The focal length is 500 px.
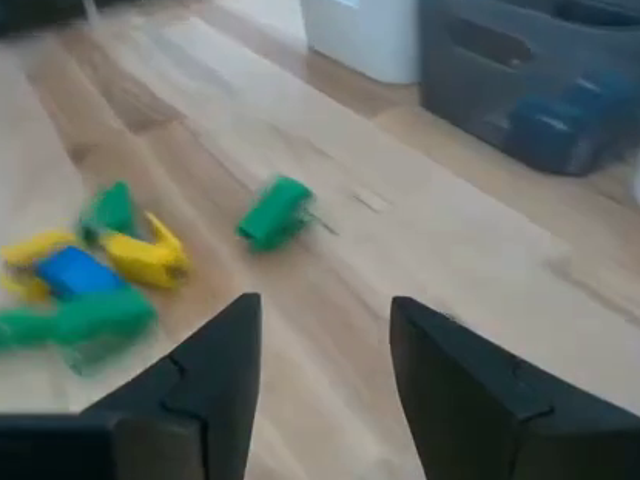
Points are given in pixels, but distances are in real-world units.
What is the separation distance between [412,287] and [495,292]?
35 millimetres

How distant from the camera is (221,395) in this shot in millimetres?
68

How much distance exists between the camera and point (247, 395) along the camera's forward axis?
8.8cm

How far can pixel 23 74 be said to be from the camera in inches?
16.40

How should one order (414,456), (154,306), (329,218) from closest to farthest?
(414,456) → (154,306) → (329,218)

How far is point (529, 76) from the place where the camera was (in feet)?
0.86

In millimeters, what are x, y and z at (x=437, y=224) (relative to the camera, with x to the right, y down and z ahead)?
(57, -8, 254)

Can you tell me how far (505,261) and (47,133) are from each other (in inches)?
12.05

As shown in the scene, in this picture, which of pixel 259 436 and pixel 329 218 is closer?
pixel 259 436

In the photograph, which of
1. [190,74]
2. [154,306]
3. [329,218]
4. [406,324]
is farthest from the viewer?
[190,74]

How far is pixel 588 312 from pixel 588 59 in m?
0.12

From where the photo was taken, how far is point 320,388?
18.9 cm

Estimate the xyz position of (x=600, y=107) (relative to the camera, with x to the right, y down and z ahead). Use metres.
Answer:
(0.134, -0.064, 0.249)

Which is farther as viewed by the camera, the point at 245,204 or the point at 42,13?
the point at 42,13

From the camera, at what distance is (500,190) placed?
272 mm

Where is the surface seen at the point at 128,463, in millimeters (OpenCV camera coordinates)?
(-15, 18, 39)

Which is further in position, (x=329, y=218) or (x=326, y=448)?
(x=329, y=218)

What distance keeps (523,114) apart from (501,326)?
12.7 centimetres

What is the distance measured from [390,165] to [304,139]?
6.0 cm

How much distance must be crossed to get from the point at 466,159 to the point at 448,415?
0.773 feet

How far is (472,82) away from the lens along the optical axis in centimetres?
29.7

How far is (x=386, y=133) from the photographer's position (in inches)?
12.51

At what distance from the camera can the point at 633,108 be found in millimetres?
254
